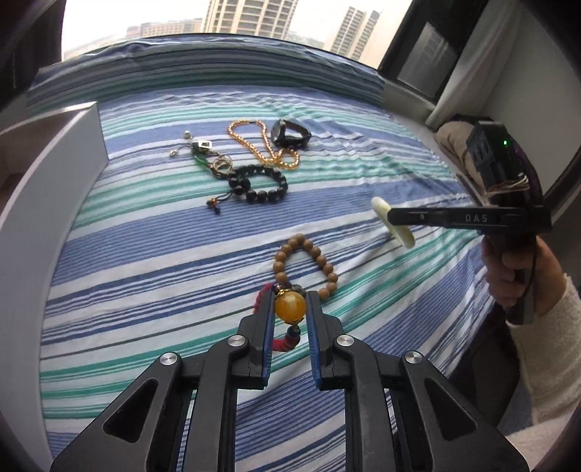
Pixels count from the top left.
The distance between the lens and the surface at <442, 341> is 226 millimeters.
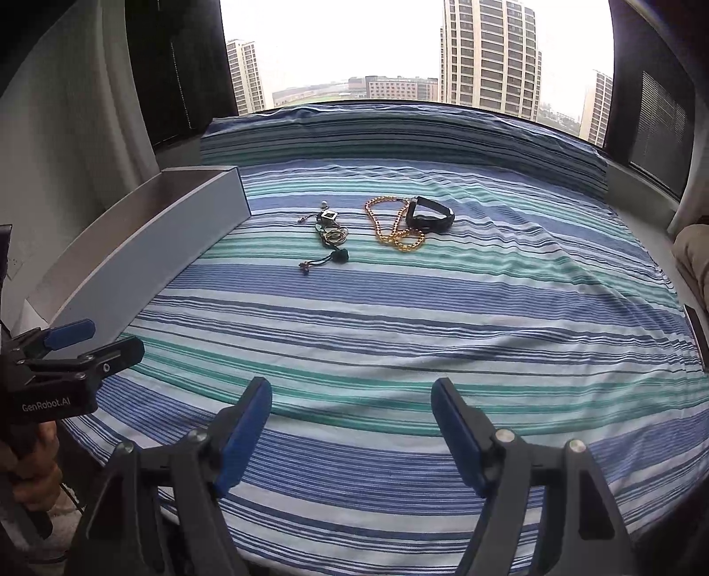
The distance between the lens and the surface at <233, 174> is 377 millimeters.
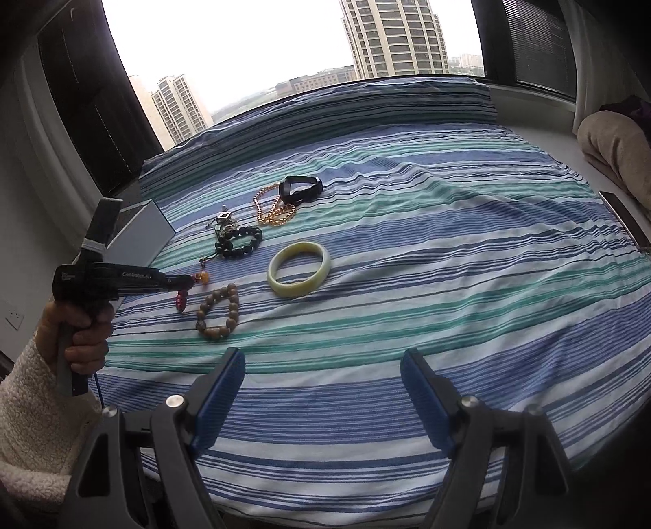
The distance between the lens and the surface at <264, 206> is 430 millimeters.
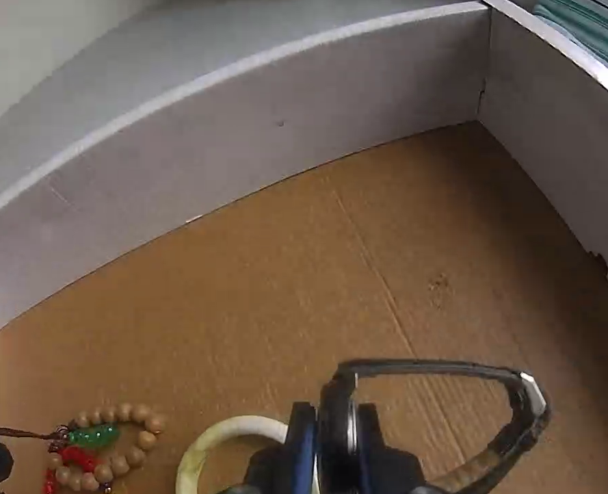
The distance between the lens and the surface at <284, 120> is 252 millimeters.
